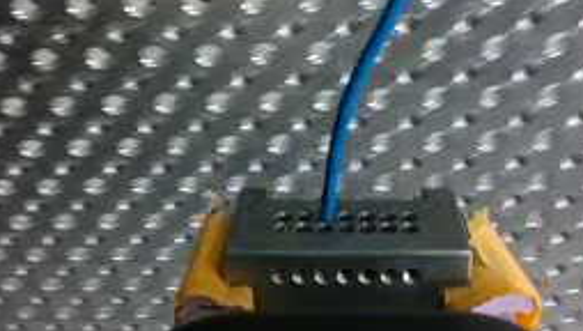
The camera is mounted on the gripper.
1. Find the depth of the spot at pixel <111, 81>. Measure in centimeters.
Roughly 25.8 cm.
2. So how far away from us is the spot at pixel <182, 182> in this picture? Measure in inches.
Approximately 11.3 in.
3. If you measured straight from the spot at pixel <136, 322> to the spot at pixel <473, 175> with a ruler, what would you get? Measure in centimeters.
It's about 18.4 cm.
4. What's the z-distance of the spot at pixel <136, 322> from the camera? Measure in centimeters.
Approximately 34.8 cm.
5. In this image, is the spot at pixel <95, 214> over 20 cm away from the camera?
yes
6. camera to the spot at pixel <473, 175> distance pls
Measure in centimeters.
That's 26.4 cm.
